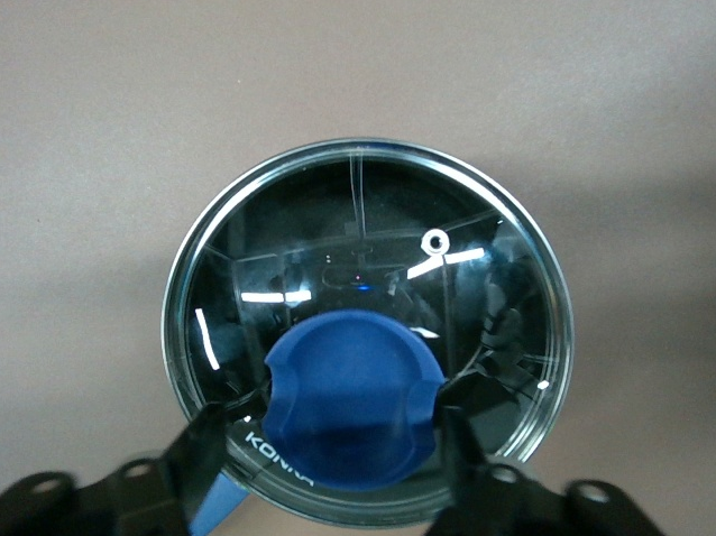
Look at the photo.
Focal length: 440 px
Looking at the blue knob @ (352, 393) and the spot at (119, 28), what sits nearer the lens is the blue knob @ (352, 393).
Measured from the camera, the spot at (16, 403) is 29.6 cm away.
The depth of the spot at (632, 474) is 27.2 cm.
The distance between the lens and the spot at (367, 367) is 13.7 cm.
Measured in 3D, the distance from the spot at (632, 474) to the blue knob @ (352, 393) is 24.0 cm.
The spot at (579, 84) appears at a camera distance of 23.6 cm.
